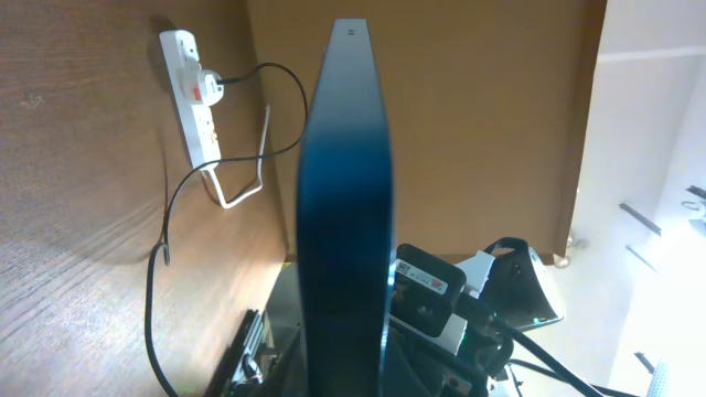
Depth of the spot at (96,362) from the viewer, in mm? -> 364 millimetres
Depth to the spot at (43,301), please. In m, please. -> 0.312 metres
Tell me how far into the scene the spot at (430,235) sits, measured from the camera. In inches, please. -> 39.6 inches
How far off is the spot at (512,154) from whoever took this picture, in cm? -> 89.7 centimetres
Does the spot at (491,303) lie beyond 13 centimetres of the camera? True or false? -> True
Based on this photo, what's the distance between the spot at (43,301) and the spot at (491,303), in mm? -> 379 millimetres
